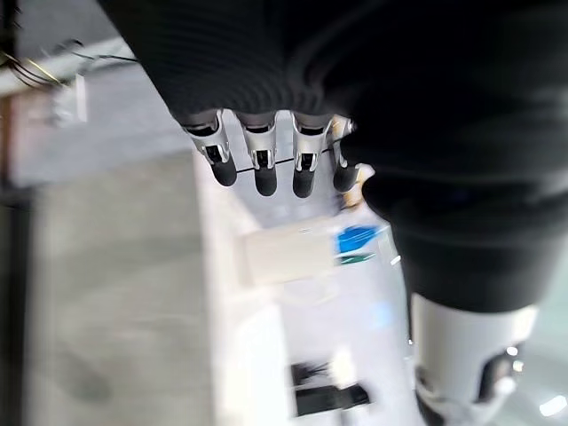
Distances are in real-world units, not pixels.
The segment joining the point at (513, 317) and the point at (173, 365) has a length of 26.7cm.
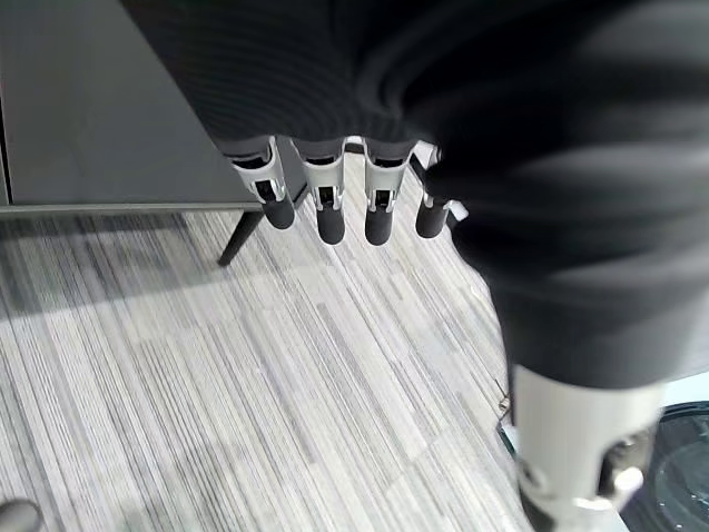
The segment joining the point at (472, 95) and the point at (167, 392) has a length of 66.5cm.
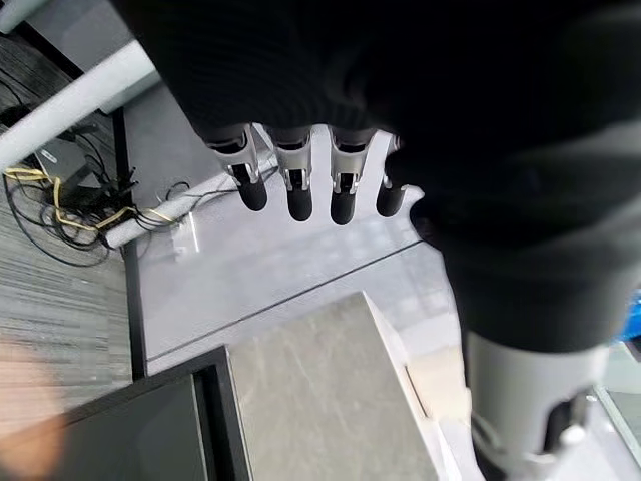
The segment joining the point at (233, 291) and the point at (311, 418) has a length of 62.6cm.
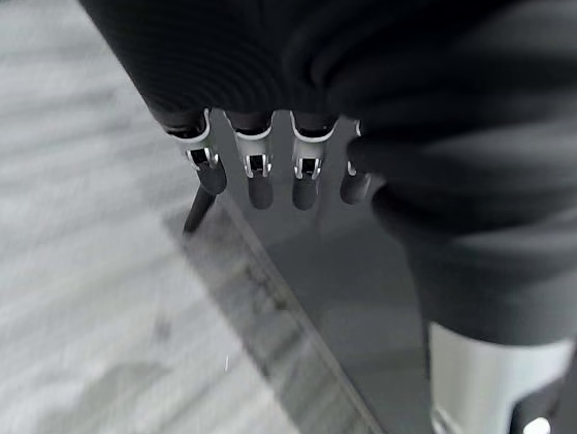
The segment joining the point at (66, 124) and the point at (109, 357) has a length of 45.1cm.
